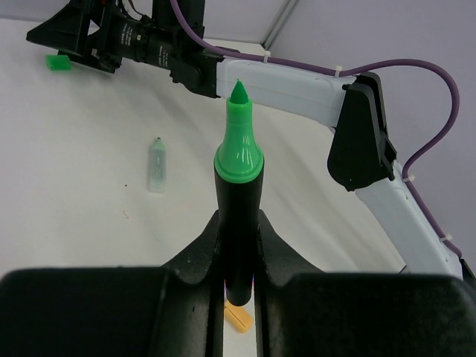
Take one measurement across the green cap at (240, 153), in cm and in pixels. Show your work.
Physical span ≈ 2.5 cm
Edge pixels: (234, 182), (251, 101)
Span in pixels = √((251 − 234)² + (182 − 101)²) = 83 px
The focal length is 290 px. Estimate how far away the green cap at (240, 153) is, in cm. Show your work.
Distance from the camera = focal length × physical span / span in pixels = 290 × 2.5 / 83 = 8.7 cm
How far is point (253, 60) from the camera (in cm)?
39.2
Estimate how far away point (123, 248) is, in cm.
35.7
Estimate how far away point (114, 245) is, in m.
0.354
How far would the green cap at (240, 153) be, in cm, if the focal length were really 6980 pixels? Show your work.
Distance from the camera = focal length × physical span / span in pixels = 6980 × 2.5 / 83 = 210.2 cm
